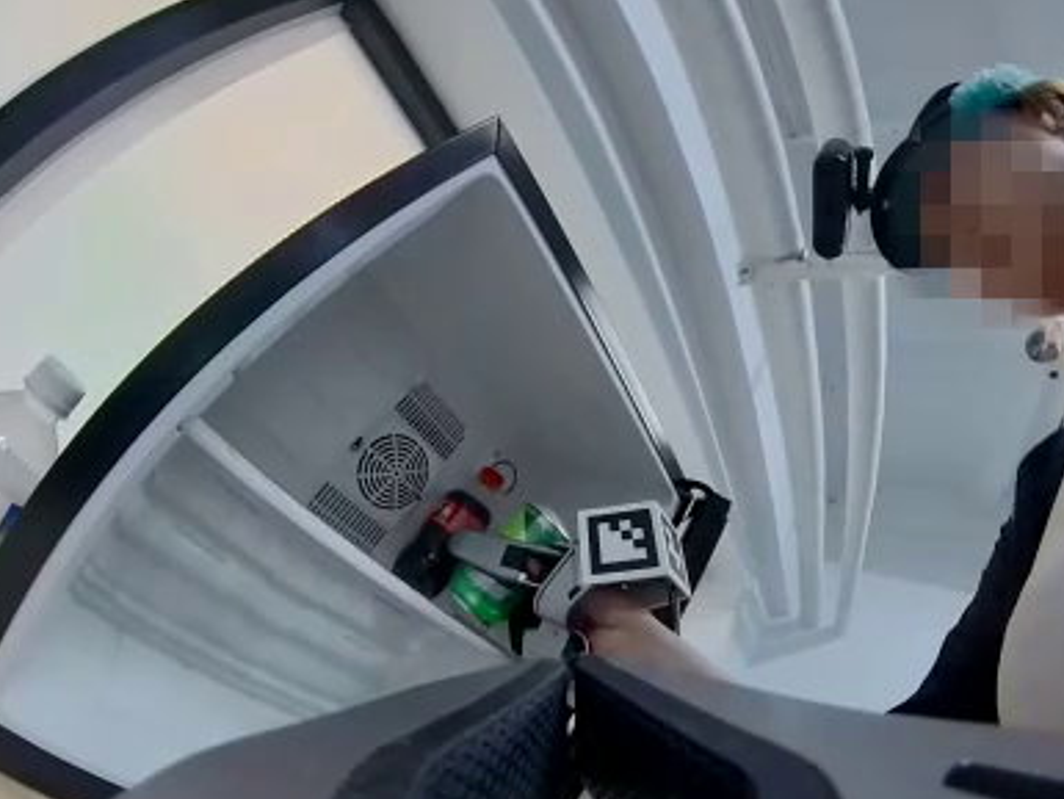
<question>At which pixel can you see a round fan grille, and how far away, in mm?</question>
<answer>(393, 471), 414 mm</answer>
